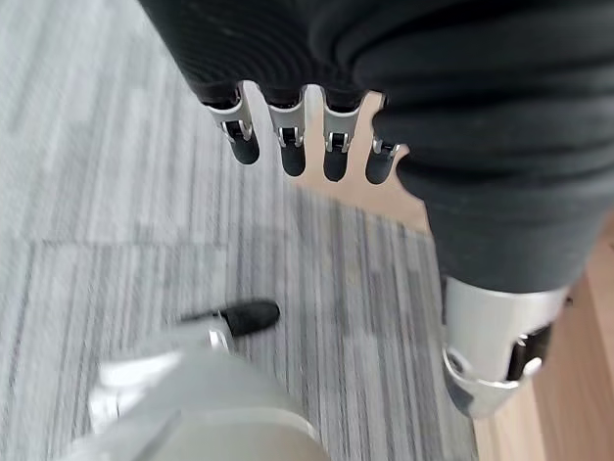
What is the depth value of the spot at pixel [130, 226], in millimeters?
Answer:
About 593mm.
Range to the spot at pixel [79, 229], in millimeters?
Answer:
Depth: 573mm.
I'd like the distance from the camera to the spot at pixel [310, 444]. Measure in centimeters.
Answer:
About 18.6cm from the camera.
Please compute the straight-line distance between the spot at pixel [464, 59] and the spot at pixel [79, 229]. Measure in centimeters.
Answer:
Best guess: 68.5cm.
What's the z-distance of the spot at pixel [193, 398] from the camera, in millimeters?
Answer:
Close to 215mm.
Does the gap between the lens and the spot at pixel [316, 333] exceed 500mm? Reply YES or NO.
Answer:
YES
